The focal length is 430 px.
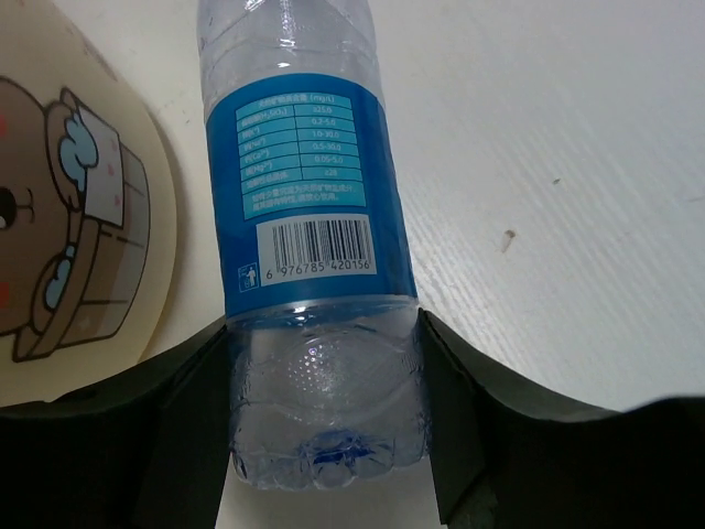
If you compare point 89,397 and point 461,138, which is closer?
point 89,397

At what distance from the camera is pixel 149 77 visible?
0.669 feet

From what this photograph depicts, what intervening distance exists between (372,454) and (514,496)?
0.048m

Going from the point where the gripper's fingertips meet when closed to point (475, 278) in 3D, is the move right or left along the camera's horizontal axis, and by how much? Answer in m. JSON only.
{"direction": "right", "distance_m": 0.056}

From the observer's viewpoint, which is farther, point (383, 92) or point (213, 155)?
point (383, 92)

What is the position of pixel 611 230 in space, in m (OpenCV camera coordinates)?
(0.104, -0.016, 0.171)

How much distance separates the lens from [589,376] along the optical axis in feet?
0.542

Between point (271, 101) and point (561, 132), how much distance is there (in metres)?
0.126

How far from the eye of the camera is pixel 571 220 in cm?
17.4

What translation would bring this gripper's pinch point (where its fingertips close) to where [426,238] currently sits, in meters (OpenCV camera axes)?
(0.037, -0.030, 0.030)

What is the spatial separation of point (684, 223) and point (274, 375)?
169 mm

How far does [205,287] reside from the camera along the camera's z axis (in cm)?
18.7

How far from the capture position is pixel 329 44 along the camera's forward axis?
128 mm

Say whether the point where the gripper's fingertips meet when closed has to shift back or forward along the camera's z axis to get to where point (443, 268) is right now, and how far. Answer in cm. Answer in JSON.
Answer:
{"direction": "forward", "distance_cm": 2.8}

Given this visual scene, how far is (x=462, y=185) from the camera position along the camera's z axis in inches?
7.12

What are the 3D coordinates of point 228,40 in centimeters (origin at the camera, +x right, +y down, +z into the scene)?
(-3.8, -7.0, 12.9)

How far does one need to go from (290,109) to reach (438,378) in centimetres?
8.1

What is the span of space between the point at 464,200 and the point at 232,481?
0.150m

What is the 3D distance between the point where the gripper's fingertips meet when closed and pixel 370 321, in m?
0.039

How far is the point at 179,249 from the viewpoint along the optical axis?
0.190 meters

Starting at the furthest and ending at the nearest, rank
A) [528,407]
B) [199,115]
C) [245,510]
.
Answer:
[199,115] > [245,510] > [528,407]

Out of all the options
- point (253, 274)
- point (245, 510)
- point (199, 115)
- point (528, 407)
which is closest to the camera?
point (528, 407)

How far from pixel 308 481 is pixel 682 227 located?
0.555ft

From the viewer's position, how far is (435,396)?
11.0 centimetres

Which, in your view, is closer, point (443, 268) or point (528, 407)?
point (528, 407)

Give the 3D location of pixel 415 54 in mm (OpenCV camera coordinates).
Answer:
(28, -96, 191)

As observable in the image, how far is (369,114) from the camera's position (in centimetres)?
12.7
